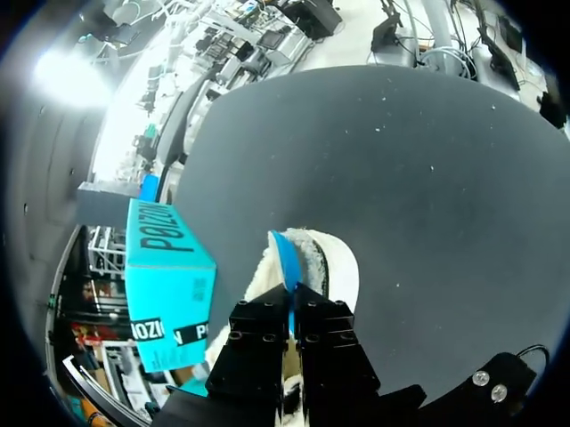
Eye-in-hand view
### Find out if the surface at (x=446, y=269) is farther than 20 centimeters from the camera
No.

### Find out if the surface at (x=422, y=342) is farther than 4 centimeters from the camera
Yes.

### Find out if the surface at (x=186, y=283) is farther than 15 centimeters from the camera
Yes.

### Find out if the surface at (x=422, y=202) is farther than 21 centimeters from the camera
No.

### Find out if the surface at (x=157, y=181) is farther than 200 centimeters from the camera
No.

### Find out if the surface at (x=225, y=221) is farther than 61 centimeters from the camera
No.

